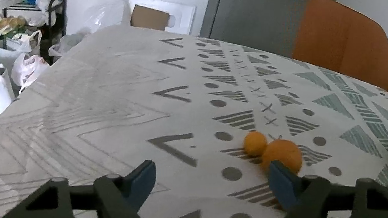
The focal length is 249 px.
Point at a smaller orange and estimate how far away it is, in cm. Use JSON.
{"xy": [256, 142], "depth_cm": 23.2}
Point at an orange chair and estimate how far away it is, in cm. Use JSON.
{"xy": [346, 42], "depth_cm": 77.4}
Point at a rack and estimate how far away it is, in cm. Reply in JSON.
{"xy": [63, 16], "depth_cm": 144.5}
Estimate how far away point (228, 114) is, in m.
0.27
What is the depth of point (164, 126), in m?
0.24
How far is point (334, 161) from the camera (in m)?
0.26
